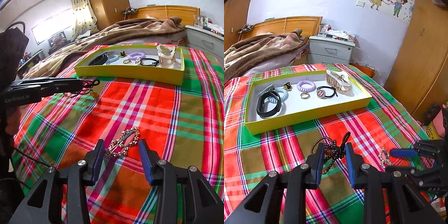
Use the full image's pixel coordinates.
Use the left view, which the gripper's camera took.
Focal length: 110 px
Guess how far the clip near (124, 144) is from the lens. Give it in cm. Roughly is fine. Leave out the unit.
13
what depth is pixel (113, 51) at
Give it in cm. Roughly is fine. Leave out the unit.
33
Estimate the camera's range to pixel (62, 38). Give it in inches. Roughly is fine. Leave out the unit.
68
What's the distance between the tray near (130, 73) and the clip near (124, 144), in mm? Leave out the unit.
142
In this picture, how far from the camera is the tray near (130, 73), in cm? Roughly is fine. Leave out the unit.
20
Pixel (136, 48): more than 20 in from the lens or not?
no
